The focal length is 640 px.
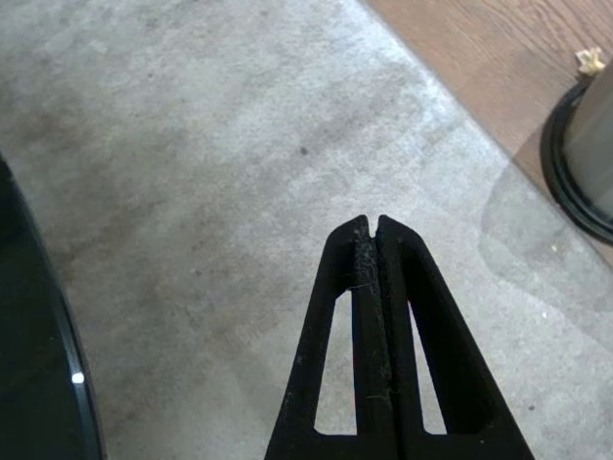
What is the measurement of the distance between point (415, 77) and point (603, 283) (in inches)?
13.34

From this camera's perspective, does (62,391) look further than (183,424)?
No

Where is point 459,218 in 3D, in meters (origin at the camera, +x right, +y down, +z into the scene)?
(0.183, -0.012, 0.758)

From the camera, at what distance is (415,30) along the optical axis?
84.3 centimetres

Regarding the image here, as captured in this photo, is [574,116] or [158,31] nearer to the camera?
[574,116]

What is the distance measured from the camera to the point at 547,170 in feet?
2.510

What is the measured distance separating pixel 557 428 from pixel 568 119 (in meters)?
0.358

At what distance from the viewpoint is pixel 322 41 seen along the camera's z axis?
842 mm

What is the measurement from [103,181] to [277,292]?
10.17 inches

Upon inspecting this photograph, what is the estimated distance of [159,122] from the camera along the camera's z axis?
0.816 meters

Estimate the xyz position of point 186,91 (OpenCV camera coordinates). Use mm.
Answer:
(-153, -174, 828)

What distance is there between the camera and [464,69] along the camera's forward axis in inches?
32.39

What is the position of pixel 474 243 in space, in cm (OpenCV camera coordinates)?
(19.8, 1.7, 74.8)

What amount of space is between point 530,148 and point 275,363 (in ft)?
1.330

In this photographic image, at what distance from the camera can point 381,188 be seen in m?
0.775

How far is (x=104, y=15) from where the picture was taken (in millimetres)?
870

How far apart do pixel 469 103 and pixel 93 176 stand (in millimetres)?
477

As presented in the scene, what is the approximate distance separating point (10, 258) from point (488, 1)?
2.442 ft

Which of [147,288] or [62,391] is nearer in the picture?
[62,391]

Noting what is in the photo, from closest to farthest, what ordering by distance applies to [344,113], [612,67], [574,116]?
[612,67], [574,116], [344,113]

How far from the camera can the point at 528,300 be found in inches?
28.48

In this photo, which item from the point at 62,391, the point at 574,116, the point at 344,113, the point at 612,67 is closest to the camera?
the point at 62,391

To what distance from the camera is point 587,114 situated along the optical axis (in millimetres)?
691
